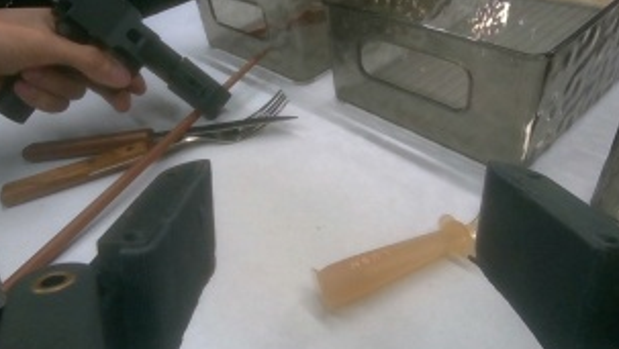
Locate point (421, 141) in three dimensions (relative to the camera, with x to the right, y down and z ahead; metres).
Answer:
(0.073, -0.021, 0.289)

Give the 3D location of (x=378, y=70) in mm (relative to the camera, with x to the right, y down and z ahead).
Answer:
(48, -72, 306)

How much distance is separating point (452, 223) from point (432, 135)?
7.9 cm

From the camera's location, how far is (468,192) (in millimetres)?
250

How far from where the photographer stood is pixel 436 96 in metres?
0.279

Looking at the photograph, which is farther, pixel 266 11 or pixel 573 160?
pixel 266 11

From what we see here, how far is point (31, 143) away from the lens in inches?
13.71

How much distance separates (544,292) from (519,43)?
13.37 inches

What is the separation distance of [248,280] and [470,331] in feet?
0.346

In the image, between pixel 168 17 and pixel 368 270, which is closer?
pixel 368 270

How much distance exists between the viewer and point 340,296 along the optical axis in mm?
197

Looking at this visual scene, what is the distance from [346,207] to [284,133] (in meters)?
0.087

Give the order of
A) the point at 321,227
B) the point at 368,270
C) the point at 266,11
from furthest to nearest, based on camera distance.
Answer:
1. the point at 266,11
2. the point at 321,227
3. the point at 368,270

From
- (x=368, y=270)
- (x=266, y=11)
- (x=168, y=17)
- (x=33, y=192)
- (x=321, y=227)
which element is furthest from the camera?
(x=168, y=17)

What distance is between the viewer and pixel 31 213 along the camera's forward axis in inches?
11.19

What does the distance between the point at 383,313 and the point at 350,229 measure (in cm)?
5.2

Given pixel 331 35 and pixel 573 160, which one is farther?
pixel 331 35

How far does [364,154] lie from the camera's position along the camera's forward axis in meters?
0.287

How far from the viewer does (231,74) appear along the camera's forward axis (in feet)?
1.294

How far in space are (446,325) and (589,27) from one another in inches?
6.48

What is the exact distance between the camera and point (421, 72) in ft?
0.942

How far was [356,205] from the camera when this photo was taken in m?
0.253

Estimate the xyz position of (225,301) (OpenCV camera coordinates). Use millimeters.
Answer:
(-40, 61, 216)
